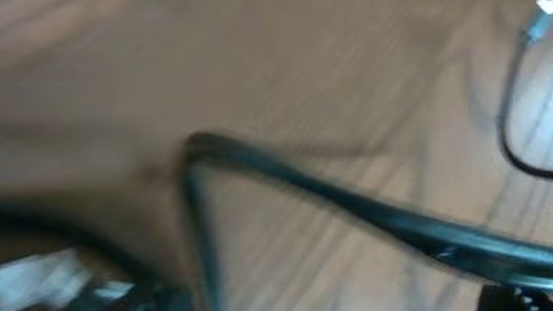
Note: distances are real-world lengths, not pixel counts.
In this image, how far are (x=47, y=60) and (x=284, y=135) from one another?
0.119 meters

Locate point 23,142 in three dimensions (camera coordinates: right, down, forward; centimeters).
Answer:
(-10.8, -0.6, 21.3)

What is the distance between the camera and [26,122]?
21.7 centimetres

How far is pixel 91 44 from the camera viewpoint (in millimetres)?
240

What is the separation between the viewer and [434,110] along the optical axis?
290 mm

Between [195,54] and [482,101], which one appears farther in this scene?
[482,101]

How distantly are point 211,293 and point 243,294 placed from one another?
15mm

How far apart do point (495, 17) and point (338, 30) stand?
150mm

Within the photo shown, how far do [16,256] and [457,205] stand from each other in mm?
222

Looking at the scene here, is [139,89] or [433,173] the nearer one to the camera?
[139,89]

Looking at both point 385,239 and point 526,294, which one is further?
point 385,239

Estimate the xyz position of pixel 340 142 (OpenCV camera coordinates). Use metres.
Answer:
(0.037, -0.008, 0.260)

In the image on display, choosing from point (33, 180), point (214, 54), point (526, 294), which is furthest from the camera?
point (214, 54)

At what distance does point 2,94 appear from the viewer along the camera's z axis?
8.62 inches

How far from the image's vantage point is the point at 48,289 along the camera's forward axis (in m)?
0.194

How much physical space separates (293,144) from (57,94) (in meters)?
0.115

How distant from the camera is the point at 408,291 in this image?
0.235 meters

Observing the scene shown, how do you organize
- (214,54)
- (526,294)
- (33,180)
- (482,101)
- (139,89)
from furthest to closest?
(482,101), (214,54), (139,89), (33,180), (526,294)

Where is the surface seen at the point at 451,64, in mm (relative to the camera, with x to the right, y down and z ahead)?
(125, -65, 312)

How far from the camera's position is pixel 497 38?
33.9 cm

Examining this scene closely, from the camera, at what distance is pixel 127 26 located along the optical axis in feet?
0.821

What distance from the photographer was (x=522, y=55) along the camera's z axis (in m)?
0.341

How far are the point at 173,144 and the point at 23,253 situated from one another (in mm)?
76
